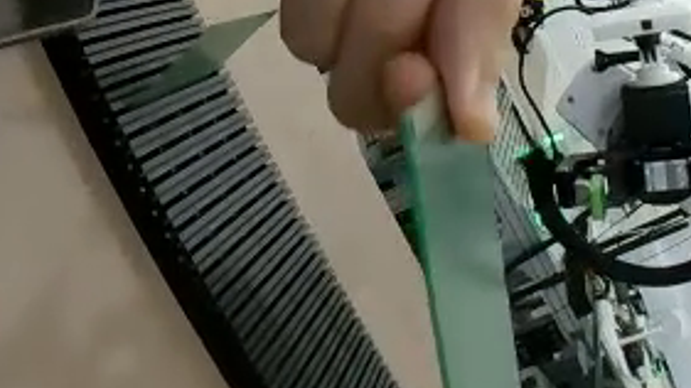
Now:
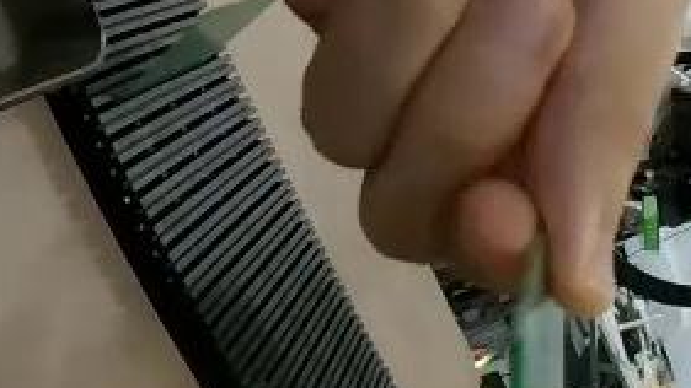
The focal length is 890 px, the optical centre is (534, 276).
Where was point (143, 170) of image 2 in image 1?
[155, 165]
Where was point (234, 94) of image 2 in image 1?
[233, 106]
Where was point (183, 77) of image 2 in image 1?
[188, 89]
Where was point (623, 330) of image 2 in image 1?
[624, 344]
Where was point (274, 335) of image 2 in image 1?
[273, 310]
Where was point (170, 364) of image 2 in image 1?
[181, 331]
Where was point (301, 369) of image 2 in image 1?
[297, 342]
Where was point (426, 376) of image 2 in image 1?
[418, 364]
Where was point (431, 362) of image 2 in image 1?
[422, 352]
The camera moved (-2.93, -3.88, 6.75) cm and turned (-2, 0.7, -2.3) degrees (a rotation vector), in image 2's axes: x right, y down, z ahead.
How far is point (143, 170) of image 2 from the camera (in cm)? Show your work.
In image 1: (155, 165)
Lens distortion: too large to triangulate
Depth ≈ 42.7 cm
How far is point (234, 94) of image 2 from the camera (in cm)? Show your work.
In image 1: (233, 106)
Lens distortion: too large to triangulate
Depth ≈ 55.3 cm
